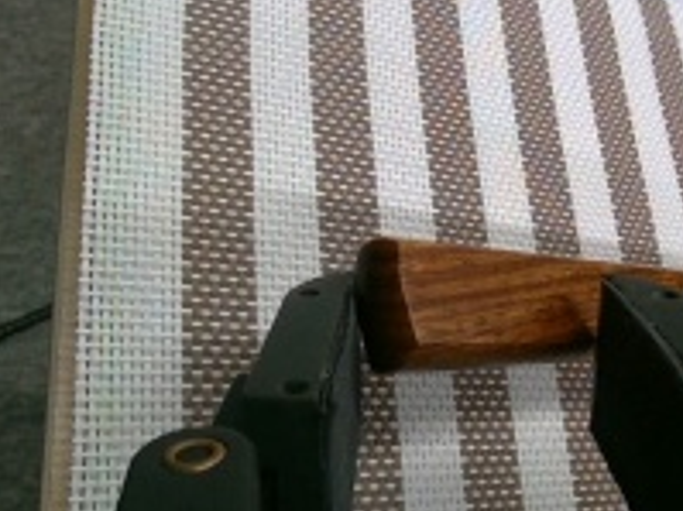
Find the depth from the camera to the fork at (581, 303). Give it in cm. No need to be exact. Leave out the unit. 10
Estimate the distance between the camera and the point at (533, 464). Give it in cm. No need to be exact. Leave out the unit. 13
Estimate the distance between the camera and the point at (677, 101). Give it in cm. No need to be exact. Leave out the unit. 18
